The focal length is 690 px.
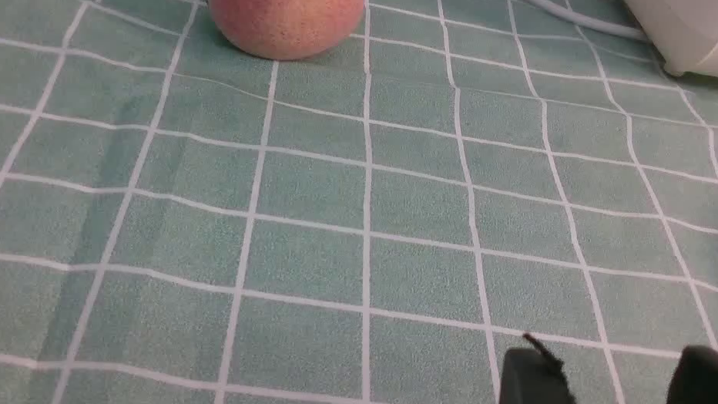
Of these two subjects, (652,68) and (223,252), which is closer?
(223,252)

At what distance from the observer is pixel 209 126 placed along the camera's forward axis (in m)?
0.298

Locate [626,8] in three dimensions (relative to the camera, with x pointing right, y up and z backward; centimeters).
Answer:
(17.8, 12.8, -47.4)

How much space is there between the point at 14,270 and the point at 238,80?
0.451 ft

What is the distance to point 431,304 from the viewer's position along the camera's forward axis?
26.0 centimetres

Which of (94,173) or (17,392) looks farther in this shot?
(94,173)

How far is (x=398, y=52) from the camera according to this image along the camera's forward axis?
1.234ft

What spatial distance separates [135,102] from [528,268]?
0.593ft

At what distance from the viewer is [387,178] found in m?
0.303

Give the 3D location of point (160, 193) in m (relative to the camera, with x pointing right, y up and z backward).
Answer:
(-0.076, 0.003, -0.267)

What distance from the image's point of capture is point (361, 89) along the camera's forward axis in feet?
1.129

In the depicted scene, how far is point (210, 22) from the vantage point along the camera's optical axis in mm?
354

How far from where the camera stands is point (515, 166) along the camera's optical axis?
13.04 inches

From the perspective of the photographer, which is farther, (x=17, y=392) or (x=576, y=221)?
(x=576, y=221)

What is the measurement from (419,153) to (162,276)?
134 millimetres

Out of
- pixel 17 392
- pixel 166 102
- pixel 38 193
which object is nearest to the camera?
pixel 17 392

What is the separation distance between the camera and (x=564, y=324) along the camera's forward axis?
0.269m

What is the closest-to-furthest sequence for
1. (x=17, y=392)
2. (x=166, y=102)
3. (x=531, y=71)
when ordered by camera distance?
1. (x=17, y=392)
2. (x=166, y=102)
3. (x=531, y=71)

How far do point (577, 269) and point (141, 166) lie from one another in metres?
0.183

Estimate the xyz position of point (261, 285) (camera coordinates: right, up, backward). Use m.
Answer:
(-0.035, -0.030, -0.247)

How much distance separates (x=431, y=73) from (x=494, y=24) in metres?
0.077

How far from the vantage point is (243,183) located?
28.0 cm

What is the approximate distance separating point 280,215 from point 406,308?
0.202 feet
